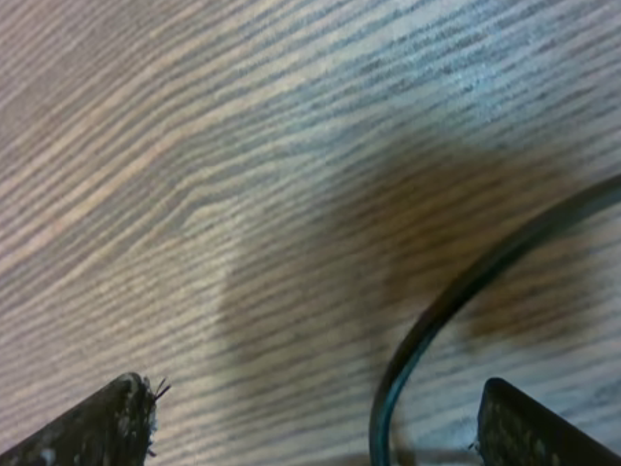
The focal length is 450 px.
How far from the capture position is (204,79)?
0.417 ft

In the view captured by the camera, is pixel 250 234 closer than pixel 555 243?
No

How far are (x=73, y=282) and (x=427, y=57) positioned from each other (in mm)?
130

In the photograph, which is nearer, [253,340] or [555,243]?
[555,243]

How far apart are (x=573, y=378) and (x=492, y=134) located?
6.4cm

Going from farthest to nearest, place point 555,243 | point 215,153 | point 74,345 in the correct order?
point 74,345 > point 215,153 > point 555,243

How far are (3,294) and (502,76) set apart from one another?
17.5cm

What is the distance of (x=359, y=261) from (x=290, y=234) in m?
0.021

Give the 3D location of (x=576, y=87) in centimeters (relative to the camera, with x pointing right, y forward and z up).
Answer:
(6.1, 10.0, 3.3)

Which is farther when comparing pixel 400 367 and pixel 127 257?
pixel 127 257

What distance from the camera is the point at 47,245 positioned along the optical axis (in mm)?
152

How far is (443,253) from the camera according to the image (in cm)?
11.4

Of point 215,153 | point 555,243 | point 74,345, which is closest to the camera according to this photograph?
point 555,243

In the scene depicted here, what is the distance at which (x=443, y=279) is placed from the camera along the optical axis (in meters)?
0.115

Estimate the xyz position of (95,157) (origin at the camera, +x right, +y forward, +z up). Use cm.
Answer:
(-6.8, 14.2, 2.4)

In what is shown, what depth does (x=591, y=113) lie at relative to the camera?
0.100 metres

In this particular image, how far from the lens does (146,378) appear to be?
147mm

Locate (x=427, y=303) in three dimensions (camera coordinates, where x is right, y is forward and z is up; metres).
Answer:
(0.031, 0.117, -0.018)

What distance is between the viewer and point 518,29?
102 millimetres

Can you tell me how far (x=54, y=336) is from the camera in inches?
6.14

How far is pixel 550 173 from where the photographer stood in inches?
4.10

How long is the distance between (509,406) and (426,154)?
0.200ft

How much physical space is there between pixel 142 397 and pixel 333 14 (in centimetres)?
10.1
